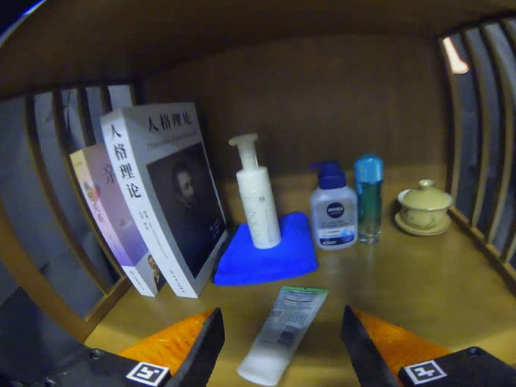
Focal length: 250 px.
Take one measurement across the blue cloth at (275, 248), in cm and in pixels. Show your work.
Real size ~ 12.3 cm
Edge pixels: (220, 260), (312, 241)
Size in pixels = sqrt((312 - 220)**2 + (260 - 241)**2) = 94 px
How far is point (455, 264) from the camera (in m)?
0.242
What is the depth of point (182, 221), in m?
0.262
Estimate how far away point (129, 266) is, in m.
0.246
